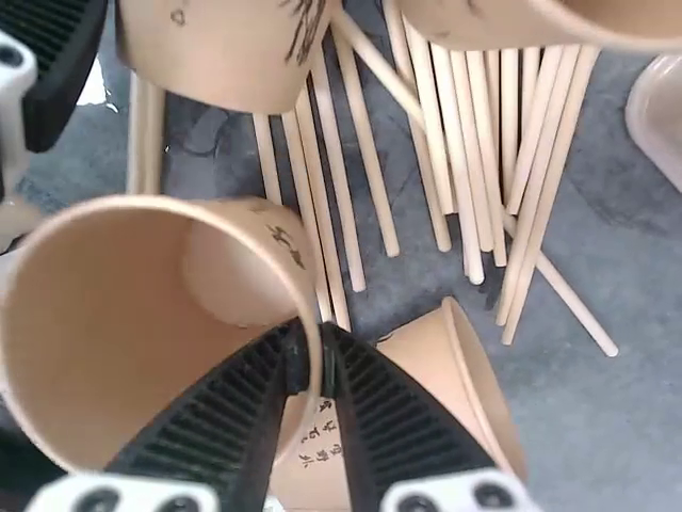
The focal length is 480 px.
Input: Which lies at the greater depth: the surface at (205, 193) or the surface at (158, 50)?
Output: Given the surface at (205, 193) and the surface at (158, 50), the farther one from the lens is the surface at (205, 193).
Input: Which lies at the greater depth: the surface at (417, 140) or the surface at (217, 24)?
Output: Given the surface at (417, 140) and the surface at (217, 24), the farther one from the lens is the surface at (417, 140).
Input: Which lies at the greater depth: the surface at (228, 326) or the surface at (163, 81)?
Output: Given the surface at (228, 326) and the surface at (163, 81), the farther one from the lens is the surface at (228, 326).
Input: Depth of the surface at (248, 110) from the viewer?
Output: From the lens, the surface at (248, 110) is about 13.3 centimeters away.
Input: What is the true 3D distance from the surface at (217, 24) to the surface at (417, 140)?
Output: The Euclidean distance from the surface at (217, 24) to the surface at (417, 140) measures 8.4 centimeters.
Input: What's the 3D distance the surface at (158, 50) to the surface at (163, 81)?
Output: The distance of the surface at (158, 50) from the surface at (163, 81) is about 0.8 centimeters.
